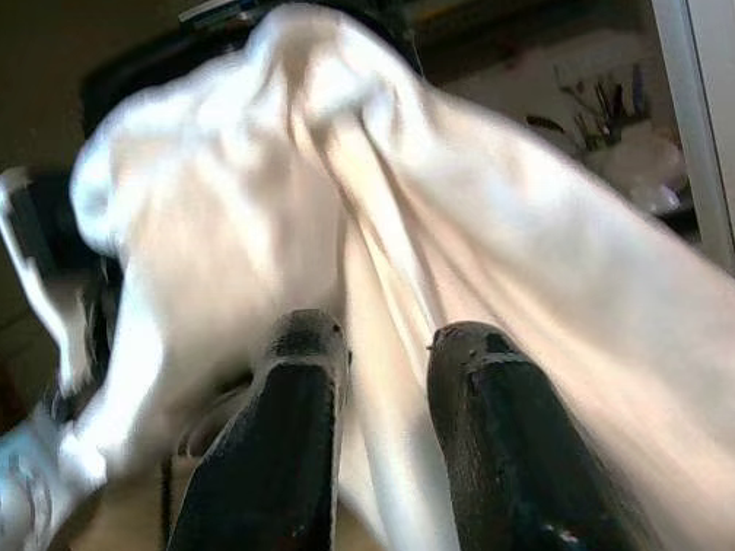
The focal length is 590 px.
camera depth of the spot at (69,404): 9.3 inches
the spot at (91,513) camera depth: 10.1 inches
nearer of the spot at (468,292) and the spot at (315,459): the spot at (315,459)
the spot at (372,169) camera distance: 6.4 inches
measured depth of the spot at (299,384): 2.9 inches
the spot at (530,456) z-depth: 2.6 inches
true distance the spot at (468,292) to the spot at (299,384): 3.4 inches
